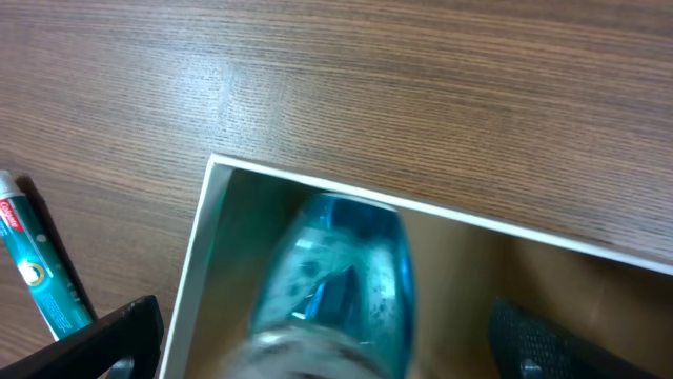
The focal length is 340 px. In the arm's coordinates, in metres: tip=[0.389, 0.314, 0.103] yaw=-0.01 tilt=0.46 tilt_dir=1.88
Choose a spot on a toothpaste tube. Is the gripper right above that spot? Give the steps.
Toothpaste tube: at (66, 315)
Spot straight below the gripper: (361, 249)
Error right in the image ≈ -0.198 m
Error up in the image ≈ -0.052 m
Image right, in the arm's axes = (cos(yaw), sin(yaw)) = (cos(-0.01), sin(-0.01)) = (1.000, -0.010)
Image up, in the arm's axes = (-sin(yaw), cos(yaw)) = (0.010, 1.000)
Move = error right · image right + error up · image up = -0.198 · (1.000, -0.010) + (-0.052) · (0.010, 1.000) = (-0.199, -0.050) m
Target = tip + move = (0.389, 0.314) + (-0.199, -0.050) = (0.190, 0.264) m
Distance to move = √((-0.199)² + (-0.050)²) = 0.205 m
Lined up (within 0.02 m)? 0.205 ≥ 0.02, so no
